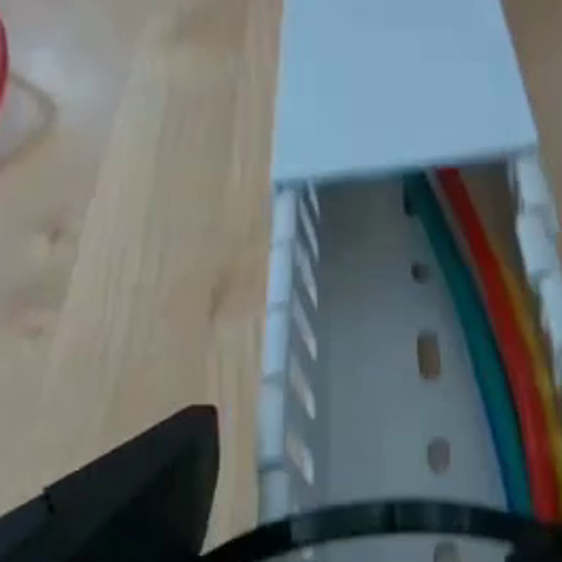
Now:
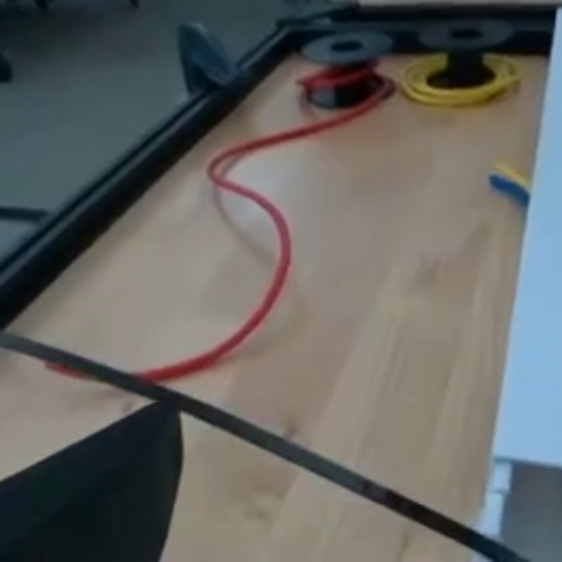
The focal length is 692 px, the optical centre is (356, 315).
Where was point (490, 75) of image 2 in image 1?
out of view
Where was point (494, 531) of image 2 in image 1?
[282, 228]
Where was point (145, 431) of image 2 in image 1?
on the gripper
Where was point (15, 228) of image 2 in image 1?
out of view
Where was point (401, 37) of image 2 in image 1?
out of view
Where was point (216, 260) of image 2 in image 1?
out of view
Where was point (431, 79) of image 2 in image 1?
out of view
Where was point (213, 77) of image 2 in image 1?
out of view
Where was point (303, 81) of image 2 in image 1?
out of view
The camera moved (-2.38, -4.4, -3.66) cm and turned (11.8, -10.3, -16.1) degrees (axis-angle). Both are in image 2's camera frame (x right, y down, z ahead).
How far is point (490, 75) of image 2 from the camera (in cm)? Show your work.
Same point in image 1: out of view, so can't triangulate
Depth by eye ≈ 49.8 cm
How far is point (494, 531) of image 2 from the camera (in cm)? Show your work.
Same point in image 1: (282, 228)
Lens distortion: small
Without the rotation = (282, 228) rotated by (-11.8, 10.3, 16.1) degrees = (413, 370)
Disparity in y = 370 - 531 = -161 px
Pixels from centre = 370 - 315 = 55 px
Depth = (focal length * move down - pixels from centre * move ahead) / disparity = (692 * (-4.4) - 55 * (-3.66)) / (-161) = (-3044.8 - (-201.3)) / (-161) = -2843.5 / (-161) = 17.7 cm
